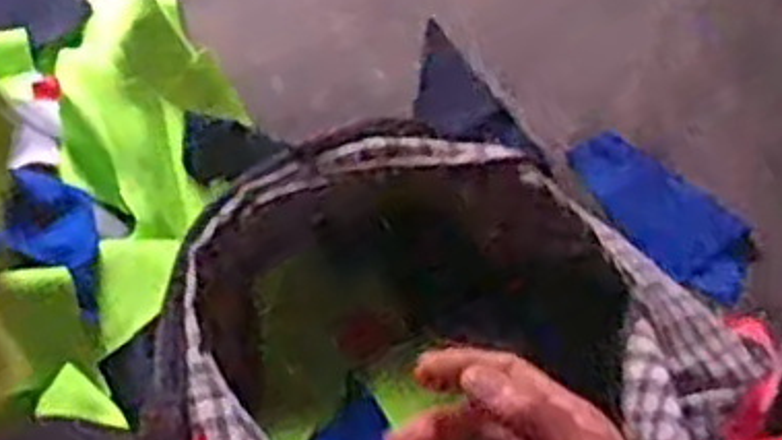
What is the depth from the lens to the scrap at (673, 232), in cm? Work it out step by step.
Edges: (570, 148), (748, 284)
Real size across the view ~ 16.8 cm
Apparent size = sqrt((748 - 570)**2 + (284 - 148)**2) = 224 px
Focal length ~ 1320 px
Depth = focal length * real size / apparent size = 1320 * 16.8 / 224 = 99.0 cm
